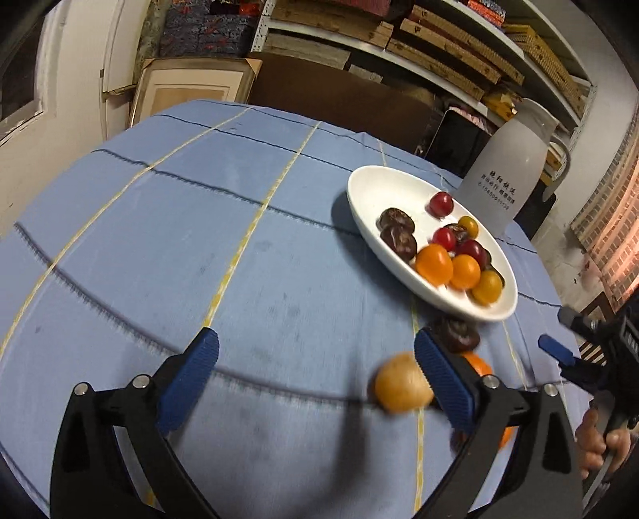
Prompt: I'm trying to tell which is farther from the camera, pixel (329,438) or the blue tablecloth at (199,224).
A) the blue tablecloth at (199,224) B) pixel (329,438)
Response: A)

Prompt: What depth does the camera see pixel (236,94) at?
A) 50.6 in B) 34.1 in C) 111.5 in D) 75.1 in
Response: B)

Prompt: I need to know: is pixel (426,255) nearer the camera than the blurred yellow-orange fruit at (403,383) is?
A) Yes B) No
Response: B)

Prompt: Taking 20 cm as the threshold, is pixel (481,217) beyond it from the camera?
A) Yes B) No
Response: A)

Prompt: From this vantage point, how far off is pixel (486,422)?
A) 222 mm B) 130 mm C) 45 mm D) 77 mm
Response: C)

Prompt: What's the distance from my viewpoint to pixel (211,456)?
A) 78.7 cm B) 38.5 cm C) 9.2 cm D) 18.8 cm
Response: C)

